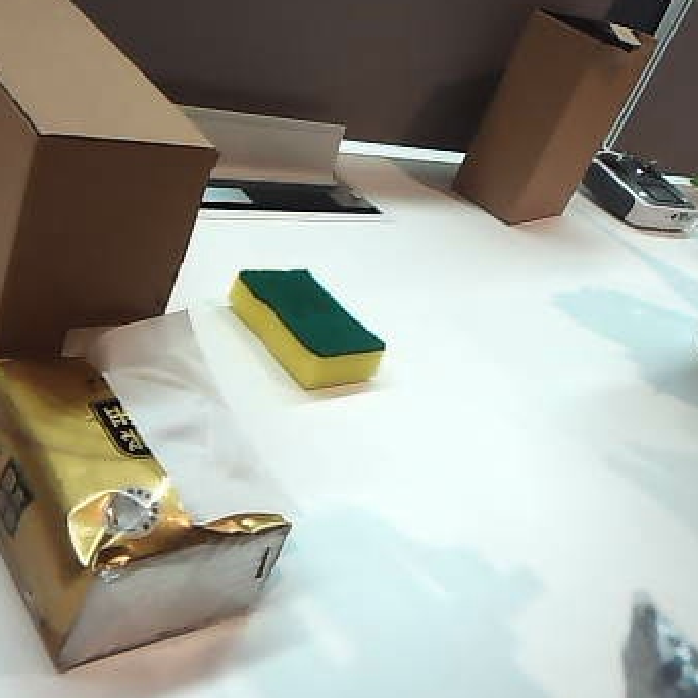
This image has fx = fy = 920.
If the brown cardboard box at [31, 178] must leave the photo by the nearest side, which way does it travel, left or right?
left
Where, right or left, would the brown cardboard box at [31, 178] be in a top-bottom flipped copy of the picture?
left
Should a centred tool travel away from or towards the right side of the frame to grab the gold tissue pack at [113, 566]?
away from
